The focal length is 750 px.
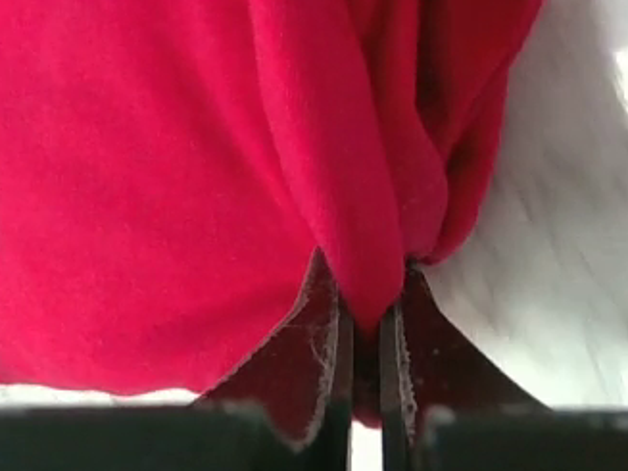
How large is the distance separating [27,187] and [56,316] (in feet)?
0.112

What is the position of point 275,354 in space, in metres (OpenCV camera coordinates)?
(-0.005, 0.014, 0.095)

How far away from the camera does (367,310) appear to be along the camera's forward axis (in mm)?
111

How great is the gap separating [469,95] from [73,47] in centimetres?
9.5

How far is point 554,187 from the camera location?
0.138 m

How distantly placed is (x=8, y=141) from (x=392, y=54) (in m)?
0.115

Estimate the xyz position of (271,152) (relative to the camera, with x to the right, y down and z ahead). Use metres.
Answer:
(-0.008, -0.016, 0.148)

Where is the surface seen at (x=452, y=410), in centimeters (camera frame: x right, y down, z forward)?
(1.4, 1.7, 7.6)

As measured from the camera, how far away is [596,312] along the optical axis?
0.139 meters

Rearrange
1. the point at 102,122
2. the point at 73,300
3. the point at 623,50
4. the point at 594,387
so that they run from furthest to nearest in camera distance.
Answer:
the point at 73,300, the point at 102,122, the point at 594,387, the point at 623,50

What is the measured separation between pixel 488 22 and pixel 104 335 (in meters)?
0.126

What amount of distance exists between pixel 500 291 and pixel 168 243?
0.075m

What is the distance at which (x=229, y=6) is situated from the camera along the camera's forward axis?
14.5 cm

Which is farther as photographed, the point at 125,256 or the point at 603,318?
the point at 125,256

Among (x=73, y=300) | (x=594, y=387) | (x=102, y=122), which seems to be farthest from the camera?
(x=73, y=300)

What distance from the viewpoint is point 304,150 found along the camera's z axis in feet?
0.392

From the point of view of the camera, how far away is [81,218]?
18.8 centimetres

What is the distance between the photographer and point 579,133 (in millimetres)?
131

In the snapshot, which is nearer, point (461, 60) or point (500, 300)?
point (461, 60)

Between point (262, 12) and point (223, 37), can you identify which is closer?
point (262, 12)

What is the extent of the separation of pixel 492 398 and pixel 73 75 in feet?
0.438

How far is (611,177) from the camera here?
0.129 m

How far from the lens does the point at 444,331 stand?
100 millimetres
